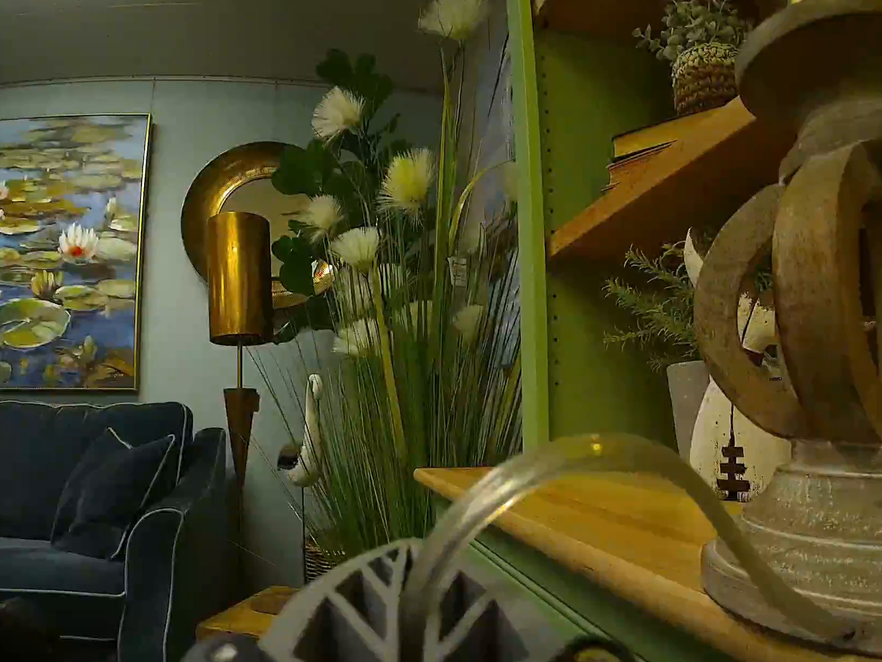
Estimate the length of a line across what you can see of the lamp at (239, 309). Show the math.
Actual span ≈ 89.0 cm
Opposite edges: (237, 212), (244, 474)
Apparent span = sqrt((244 - 237)^2 + (474 - 212)^2) = 262 px
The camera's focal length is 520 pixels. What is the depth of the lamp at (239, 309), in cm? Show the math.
Depth = focal length * actual span / apparent span = 520 * 89.0 / 262 = 176.6 cm
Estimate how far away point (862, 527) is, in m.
0.139
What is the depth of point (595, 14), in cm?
71.1
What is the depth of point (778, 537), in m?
0.163
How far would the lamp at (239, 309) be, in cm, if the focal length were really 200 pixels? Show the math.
Depth = focal length * actual span / apparent span = 200 * 89.0 / 262 = 67.9 cm
